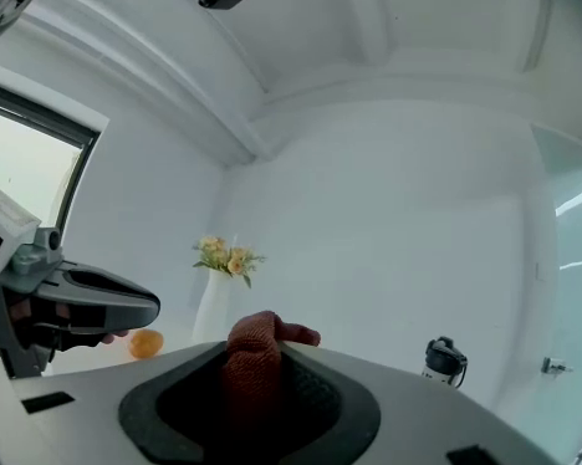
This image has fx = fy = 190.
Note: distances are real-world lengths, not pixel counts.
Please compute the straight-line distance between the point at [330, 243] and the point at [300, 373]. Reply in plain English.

Roughly 106.5 centimeters in a straight line.

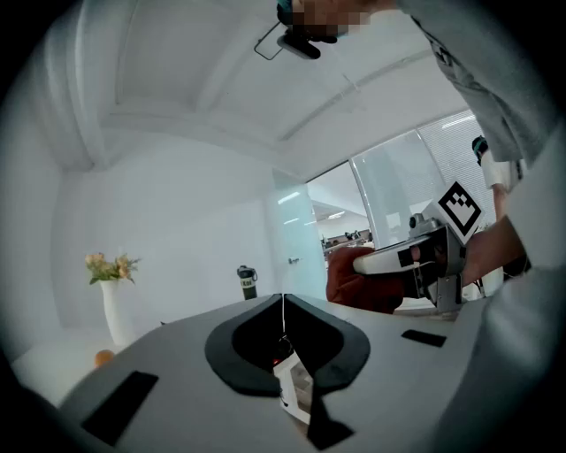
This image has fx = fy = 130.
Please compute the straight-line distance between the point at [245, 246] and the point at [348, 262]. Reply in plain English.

Roughly 129.4 centimeters in a straight line.

